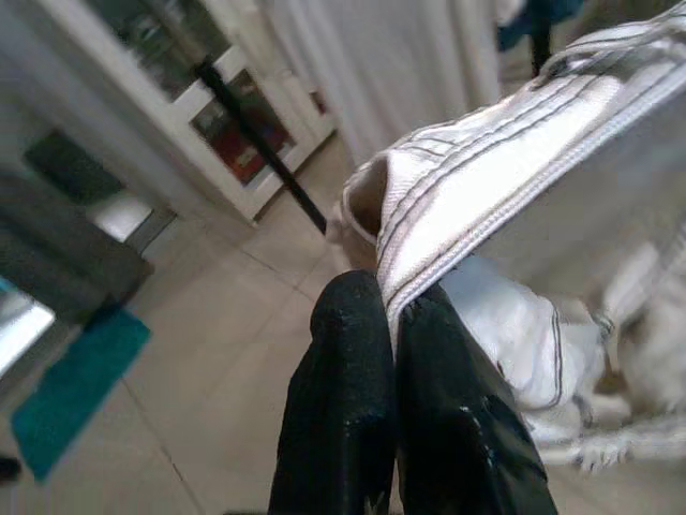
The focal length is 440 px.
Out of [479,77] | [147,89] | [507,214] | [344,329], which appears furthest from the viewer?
[147,89]

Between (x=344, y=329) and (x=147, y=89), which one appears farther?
(x=147, y=89)

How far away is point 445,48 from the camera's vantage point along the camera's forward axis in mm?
709

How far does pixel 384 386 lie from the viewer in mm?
61

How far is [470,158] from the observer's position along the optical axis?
4.00 inches

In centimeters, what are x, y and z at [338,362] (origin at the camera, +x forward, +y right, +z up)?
(6.3, -0.2, -1.5)

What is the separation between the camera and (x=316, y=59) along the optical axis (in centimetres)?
72.7

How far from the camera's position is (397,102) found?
2.645 feet

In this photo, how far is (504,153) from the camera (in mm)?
103

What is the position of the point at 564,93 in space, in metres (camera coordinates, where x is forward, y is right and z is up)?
(0.116, 0.057, 0.042)

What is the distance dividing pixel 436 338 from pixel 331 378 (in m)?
0.019

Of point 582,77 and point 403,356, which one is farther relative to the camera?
point 582,77

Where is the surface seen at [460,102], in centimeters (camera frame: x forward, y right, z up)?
(77.7, 19.7, 26.8)

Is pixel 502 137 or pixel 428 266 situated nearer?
pixel 428 266

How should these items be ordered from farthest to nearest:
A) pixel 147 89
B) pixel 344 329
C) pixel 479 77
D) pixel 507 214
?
pixel 147 89, pixel 479 77, pixel 507 214, pixel 344 329

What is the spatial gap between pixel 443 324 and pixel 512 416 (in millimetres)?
17

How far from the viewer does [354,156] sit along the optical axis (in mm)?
892

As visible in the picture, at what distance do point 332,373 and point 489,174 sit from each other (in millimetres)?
60

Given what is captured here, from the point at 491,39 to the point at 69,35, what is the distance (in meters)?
0.861

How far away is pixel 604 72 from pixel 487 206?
57mm

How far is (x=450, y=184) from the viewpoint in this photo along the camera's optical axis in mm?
97

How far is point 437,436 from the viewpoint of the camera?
0.200 feet

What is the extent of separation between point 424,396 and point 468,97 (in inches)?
31.05
